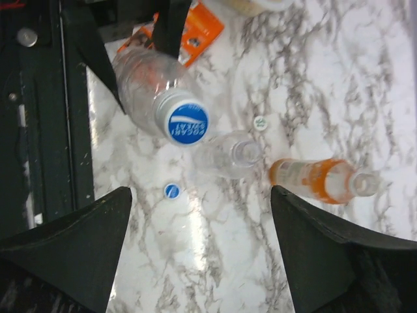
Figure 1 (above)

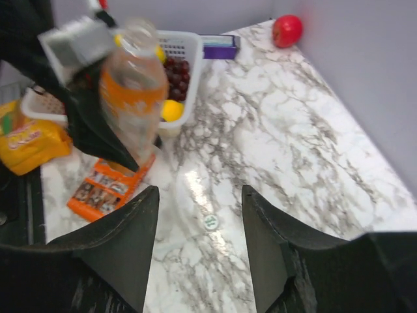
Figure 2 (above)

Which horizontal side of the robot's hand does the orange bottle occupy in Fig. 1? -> right
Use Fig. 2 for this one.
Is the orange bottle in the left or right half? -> left
